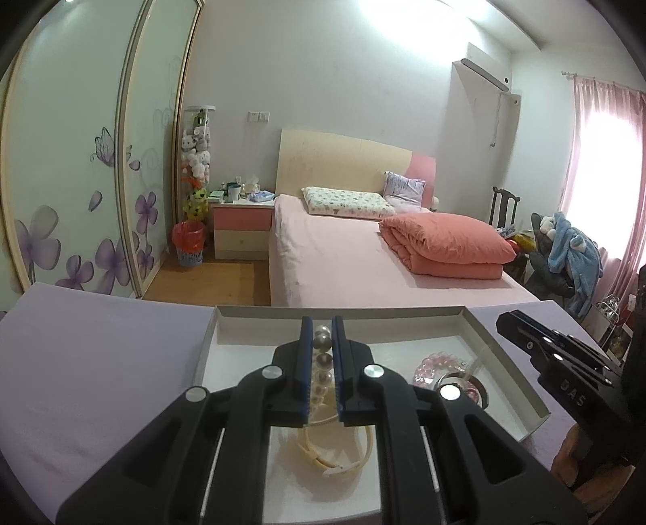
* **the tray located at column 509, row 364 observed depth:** 8.4 inches
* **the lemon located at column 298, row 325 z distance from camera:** no lemon in view
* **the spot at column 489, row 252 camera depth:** 42.9 inches
